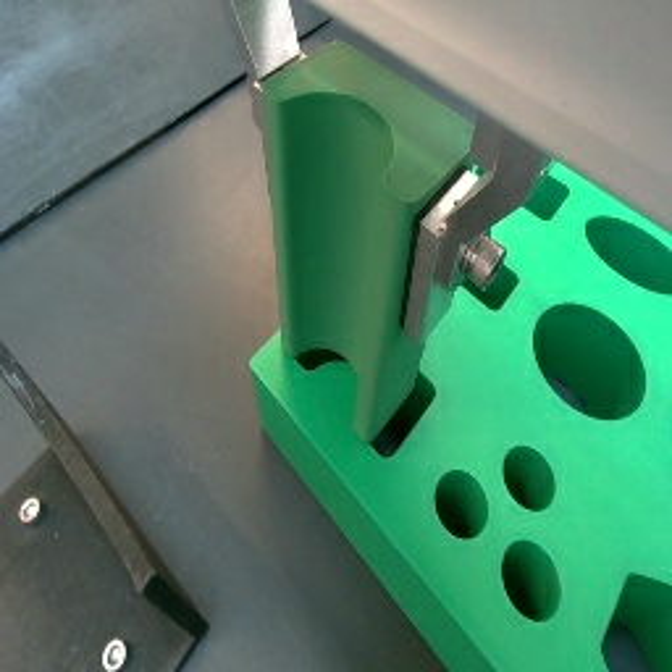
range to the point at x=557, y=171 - 27 cm
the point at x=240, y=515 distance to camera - 21 cm
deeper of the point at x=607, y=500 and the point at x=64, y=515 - The point at x=64, y=515
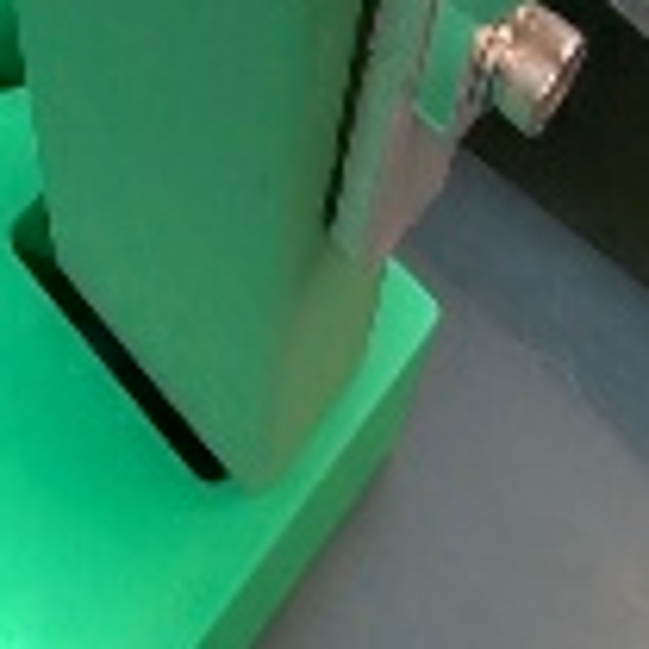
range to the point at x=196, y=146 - 13 cm
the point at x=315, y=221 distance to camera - 13 cm
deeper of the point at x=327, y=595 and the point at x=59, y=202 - The point at x=327, y=595
